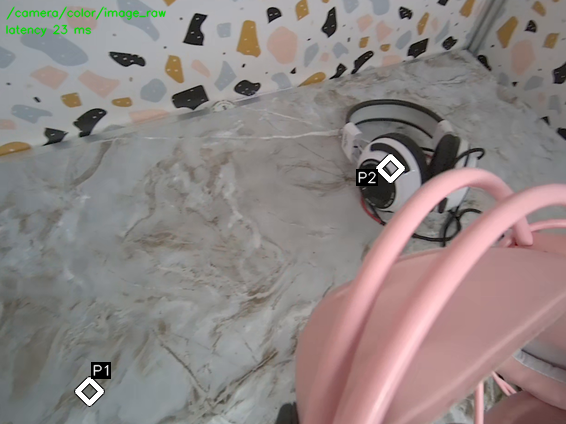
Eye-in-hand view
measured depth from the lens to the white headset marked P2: 382 mm.
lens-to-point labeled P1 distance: 310 mm.
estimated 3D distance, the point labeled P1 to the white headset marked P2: 396 mm.
